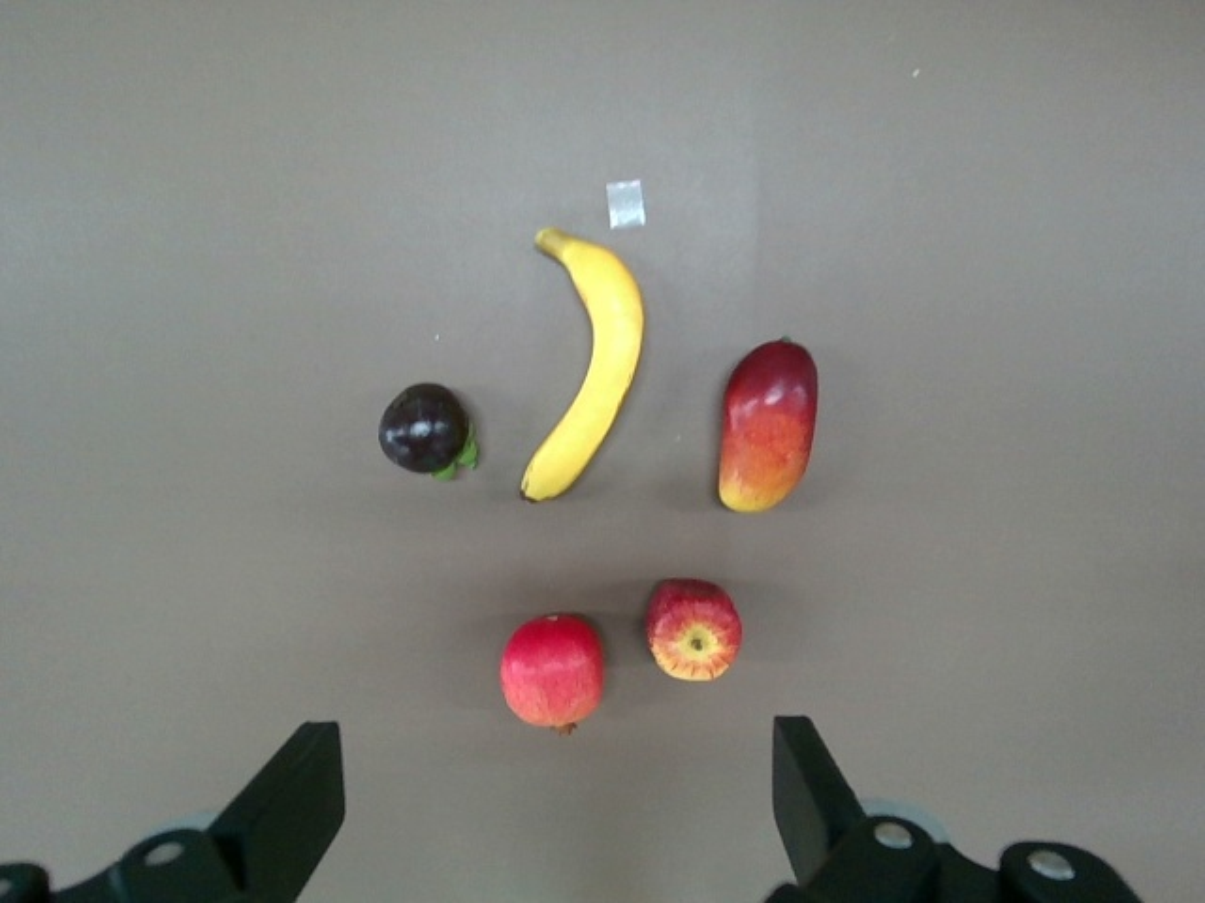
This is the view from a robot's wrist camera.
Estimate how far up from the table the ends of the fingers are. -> 38.1 centimeters
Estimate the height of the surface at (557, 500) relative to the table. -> 0.0 centimeters
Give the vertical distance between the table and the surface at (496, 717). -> 0.0 centimeters
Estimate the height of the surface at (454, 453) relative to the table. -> 3.7 centimeters
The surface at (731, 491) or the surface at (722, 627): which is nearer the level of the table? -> the surface at (731, 491)
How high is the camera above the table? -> 53.1 centimeters
